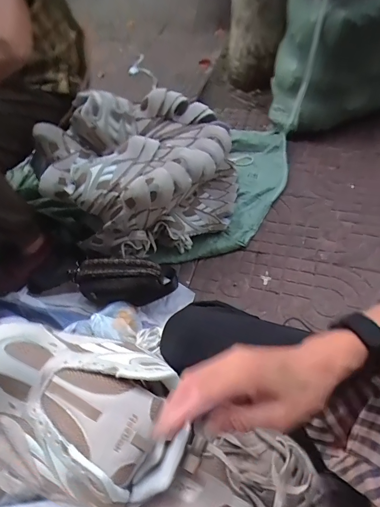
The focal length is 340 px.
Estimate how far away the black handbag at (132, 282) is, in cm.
92.4
